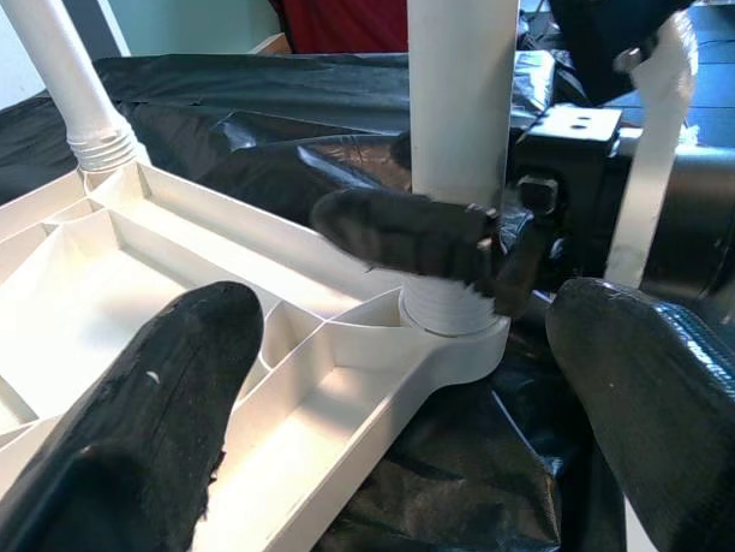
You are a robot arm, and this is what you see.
The actual distance between the spot at [578, 348] and the spot at [459, 409] is close to 12.4 centimetres.
From where the picture was taken, the spot at [312, 284] is about 27.2 centimetres away.
The estimated distance from the spot at [328, 405] to the spot at [105, 396] is 15.1 centimetres.
